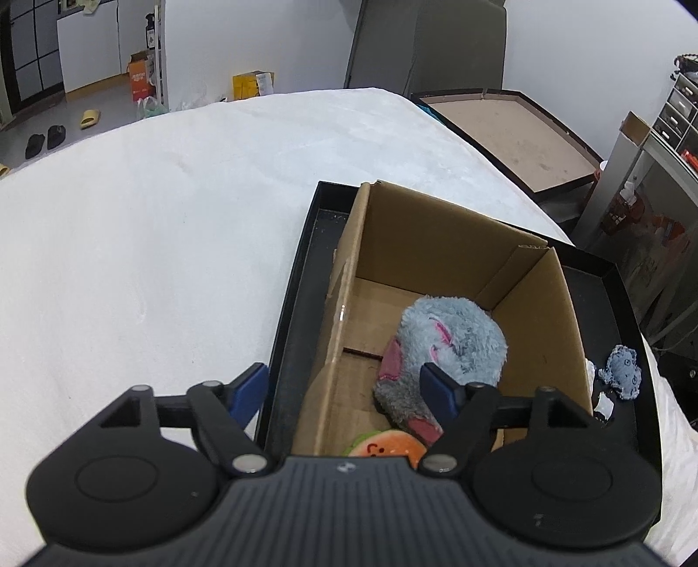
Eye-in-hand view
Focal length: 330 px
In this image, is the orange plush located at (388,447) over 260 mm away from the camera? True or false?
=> False.
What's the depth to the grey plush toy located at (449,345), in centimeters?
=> 18.1 cm.
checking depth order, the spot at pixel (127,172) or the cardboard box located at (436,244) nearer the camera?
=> The cardboard box located at (436,244).
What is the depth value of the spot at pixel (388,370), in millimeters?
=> 191 mm.
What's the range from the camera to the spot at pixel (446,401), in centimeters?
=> 10.6 cm.
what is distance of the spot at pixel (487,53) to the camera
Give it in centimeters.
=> 65.8 cm.
